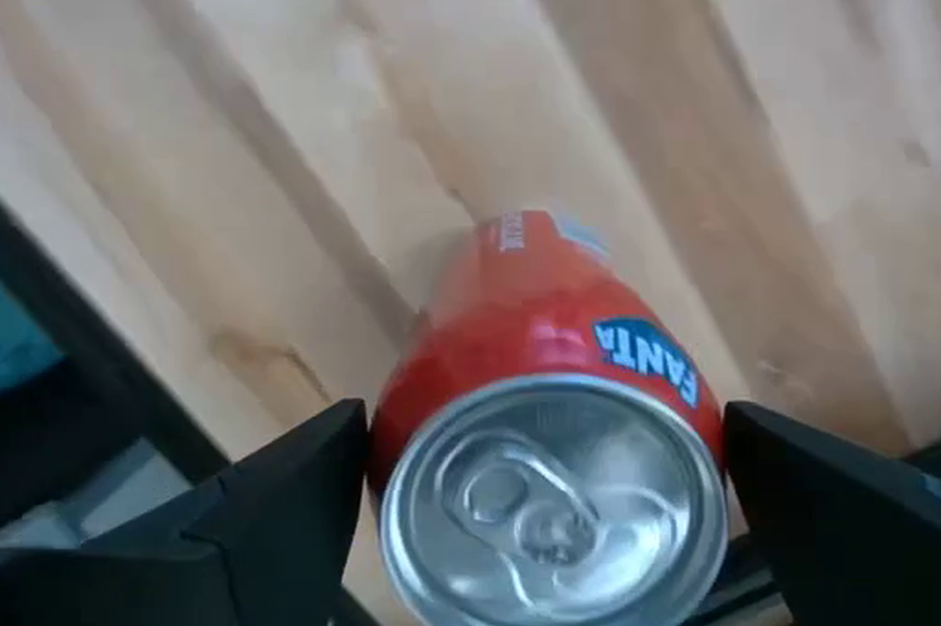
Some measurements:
Question: Check the distance from my fingertips to the silver can. Measure in cm.
Answer: 2.3

